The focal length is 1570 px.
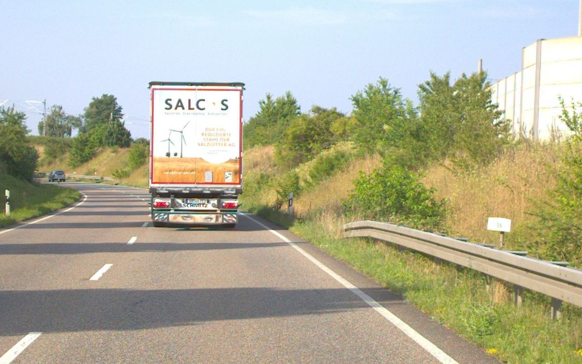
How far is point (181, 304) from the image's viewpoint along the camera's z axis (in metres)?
18.3

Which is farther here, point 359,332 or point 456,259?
point 456,259

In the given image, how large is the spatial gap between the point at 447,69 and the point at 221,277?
3451 cm

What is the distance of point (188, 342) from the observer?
14166mm

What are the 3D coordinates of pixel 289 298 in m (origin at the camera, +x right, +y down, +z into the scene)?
(-0.02, 1.40, 19.01)

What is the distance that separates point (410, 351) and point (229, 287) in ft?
23.8

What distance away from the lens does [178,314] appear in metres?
16.9

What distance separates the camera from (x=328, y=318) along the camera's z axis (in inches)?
654

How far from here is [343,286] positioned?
2137cm

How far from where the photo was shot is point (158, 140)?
41.9m

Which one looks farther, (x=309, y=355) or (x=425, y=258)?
(x=425, y=258)

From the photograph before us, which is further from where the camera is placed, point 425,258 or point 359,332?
point 425,258

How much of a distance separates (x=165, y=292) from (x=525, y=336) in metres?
7.07

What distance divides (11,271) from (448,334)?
10.3 metres

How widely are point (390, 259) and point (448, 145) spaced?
28.7m

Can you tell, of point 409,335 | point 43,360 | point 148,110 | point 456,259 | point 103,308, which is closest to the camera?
point 43,360

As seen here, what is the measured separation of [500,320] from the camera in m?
14.5

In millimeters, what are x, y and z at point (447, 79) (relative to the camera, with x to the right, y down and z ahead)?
(5467, -3542, 55136)

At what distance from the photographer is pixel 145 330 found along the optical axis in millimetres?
15209

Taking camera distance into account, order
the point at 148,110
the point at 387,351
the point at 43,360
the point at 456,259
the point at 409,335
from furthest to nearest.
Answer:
the point at 148,110
the point at 456,259
the point at 409,335
the point at 387,351
the point at 43,360

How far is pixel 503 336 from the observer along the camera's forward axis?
14.2 meters

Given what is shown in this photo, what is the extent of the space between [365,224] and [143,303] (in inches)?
576

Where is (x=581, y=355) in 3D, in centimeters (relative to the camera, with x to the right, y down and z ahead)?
(228, 136, 1245)
